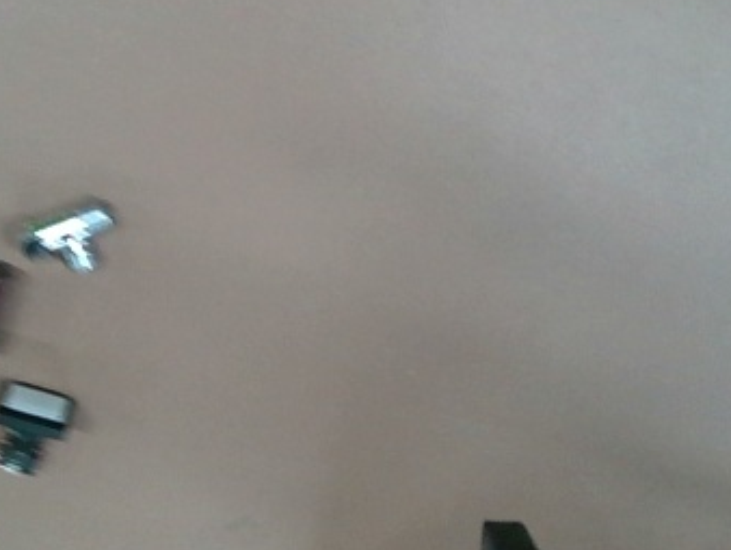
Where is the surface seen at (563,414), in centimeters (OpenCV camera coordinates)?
(15.0, 10.7, 66.3)

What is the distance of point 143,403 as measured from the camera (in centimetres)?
58.8

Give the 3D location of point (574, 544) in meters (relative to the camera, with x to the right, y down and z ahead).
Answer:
(0.169, 0.221, 0.711)

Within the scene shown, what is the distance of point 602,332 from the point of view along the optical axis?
25.40 inches

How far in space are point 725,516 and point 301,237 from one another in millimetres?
442

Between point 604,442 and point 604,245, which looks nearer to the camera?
point 604,245

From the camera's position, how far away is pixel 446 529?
0.680 m

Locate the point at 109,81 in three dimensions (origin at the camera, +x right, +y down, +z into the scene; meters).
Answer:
(-0.160, -0.121, 0.508)

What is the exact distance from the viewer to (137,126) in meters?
0.521

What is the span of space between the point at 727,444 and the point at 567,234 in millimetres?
242

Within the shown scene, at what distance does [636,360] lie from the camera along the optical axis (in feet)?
2.165

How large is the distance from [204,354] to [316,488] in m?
0.143

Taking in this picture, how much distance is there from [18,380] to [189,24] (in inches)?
10.56

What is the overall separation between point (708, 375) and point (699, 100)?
0.218 m

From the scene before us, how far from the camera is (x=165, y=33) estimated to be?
50.5 centimetres

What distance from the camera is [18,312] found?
546 mm

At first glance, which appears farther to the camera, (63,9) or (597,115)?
(597,115)

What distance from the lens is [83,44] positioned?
1.630ft

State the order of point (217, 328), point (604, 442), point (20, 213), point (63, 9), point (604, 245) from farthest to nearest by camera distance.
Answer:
point (604, 442), point (604, 245), point (217, 328), point (20, 213), point (63, 9)

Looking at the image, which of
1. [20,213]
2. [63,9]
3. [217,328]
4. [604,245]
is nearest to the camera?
[63,9]

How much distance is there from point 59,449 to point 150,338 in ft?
0.354

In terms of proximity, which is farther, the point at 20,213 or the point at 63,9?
the point at 20,213

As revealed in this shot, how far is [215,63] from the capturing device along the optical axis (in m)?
0.518
